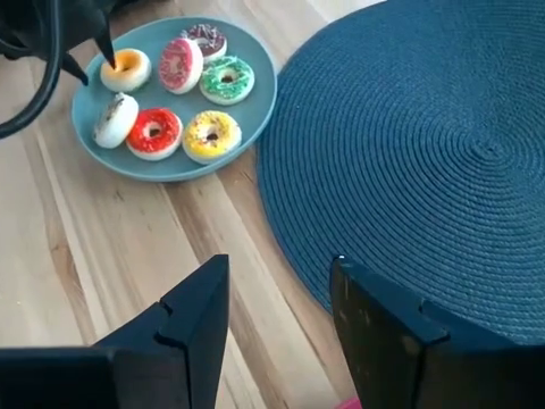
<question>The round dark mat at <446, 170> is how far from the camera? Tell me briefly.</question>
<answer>Maybe 30.5 cm.</answer>
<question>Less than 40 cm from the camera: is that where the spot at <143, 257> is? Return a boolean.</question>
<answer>True</answer>
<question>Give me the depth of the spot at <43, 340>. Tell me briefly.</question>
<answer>It's 25.1 cm away.</answer>
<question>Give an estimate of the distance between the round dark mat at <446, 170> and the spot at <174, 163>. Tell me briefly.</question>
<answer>The distance is about 22.3 cm.</answer>
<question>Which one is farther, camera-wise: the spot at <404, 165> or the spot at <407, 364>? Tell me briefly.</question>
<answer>The spot at <404, 165>, by depth.</answer>
